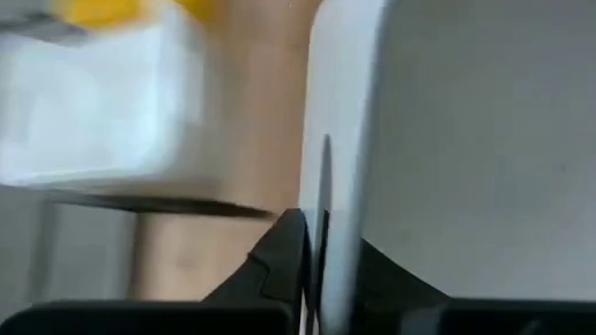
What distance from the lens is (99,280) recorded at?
157.5 centimetres

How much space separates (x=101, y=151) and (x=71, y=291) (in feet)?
5.519

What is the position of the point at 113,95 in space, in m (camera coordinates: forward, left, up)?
(0.309, 0.158, 0.062)

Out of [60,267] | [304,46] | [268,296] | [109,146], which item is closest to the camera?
[268,296]

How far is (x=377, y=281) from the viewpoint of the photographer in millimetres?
66

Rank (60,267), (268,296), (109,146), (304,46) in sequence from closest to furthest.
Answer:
(268,296), (109,146), (304,46), (60,267)

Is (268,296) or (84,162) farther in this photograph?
(84,162)

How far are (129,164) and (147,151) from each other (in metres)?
0.018

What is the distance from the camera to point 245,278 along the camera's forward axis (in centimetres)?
6.5

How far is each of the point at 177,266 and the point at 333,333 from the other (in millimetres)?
484

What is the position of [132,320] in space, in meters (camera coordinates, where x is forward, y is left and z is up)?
(0.033, 0.015, -0.014)

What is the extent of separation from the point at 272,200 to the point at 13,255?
6.416 feet

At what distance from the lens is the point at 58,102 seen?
32.5 cm

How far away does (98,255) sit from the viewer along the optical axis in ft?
5.242

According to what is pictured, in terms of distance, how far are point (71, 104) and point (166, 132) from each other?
0.099m

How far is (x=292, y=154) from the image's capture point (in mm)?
482

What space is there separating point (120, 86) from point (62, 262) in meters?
1.729

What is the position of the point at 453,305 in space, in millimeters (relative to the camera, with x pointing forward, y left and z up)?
(38, -15, -14)

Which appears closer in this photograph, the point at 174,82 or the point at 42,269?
the point at 174,82

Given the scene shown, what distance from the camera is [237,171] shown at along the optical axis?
1.658 feet

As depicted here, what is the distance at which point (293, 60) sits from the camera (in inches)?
19.80

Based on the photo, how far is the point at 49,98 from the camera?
329mm
